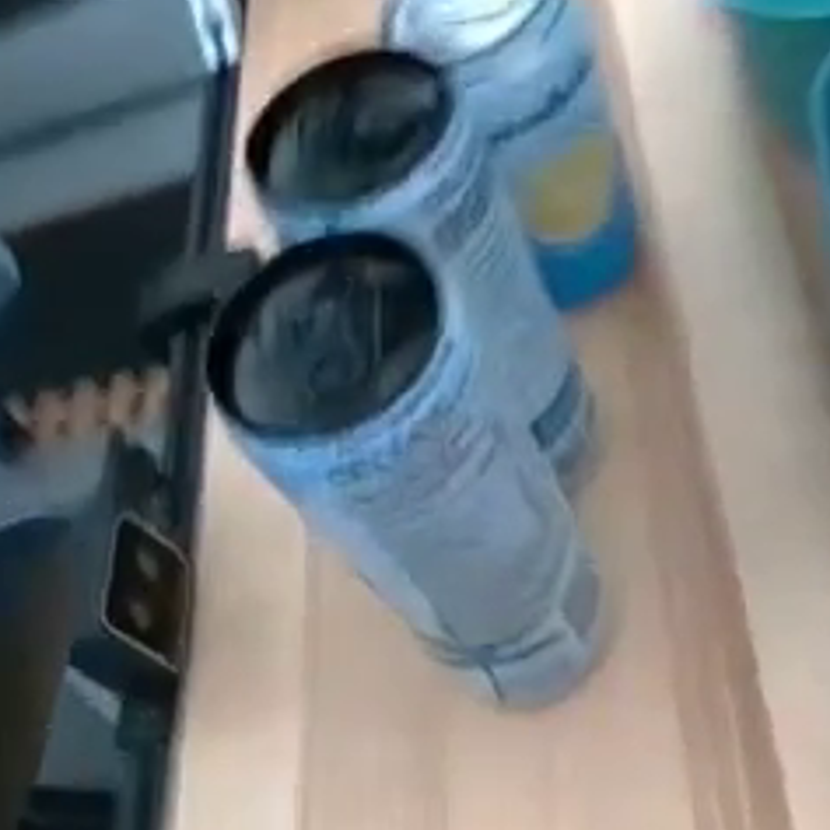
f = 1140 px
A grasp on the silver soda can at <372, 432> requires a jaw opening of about 4.6cm.
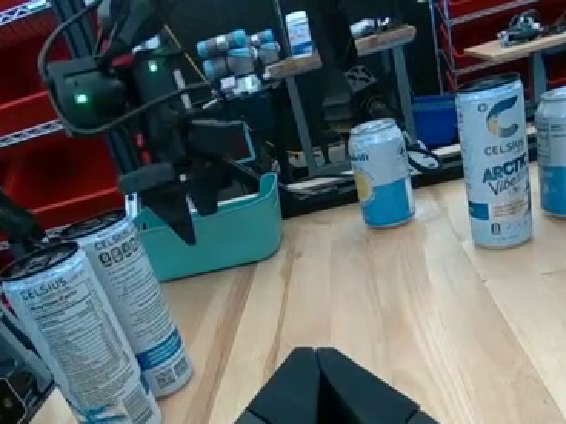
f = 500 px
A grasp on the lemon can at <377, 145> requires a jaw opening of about 6.4cm.
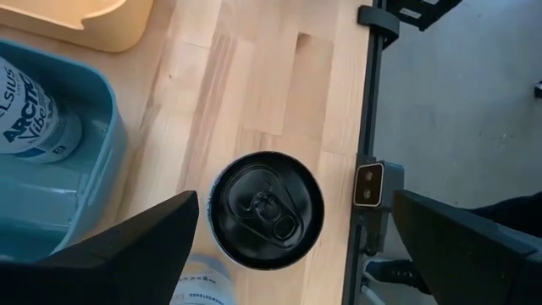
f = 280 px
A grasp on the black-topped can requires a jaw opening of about 5.3cm.
